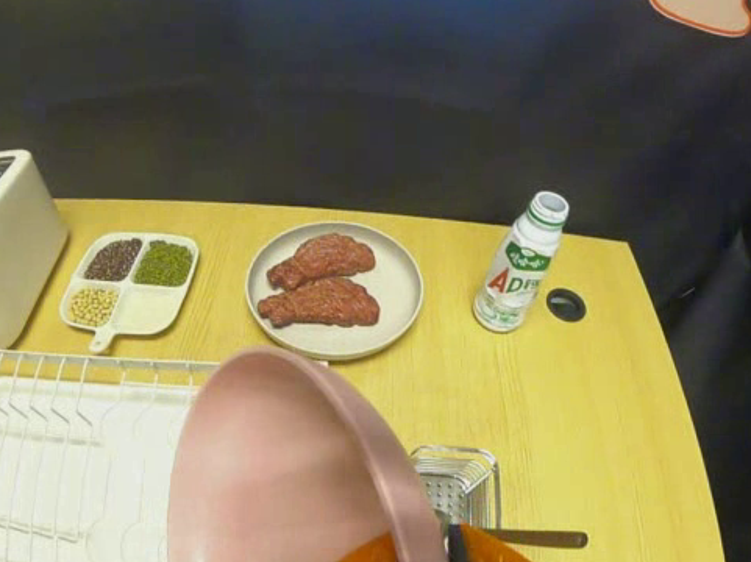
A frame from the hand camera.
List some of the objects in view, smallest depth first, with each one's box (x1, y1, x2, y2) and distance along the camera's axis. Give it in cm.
1. white bottle: [475, 190, 568, 333], 50.4 cm
2. white divided dish: [59, 231, 200, 353], 51.2 cm
3. fried chicken piece: [258, 276, 381, 328], 56.3 cm
4. fried chicken piece: [267, 233, 375, 290], 60.2 cm
5. white round plate: [247, 222, 425, 361], 60.6 cm

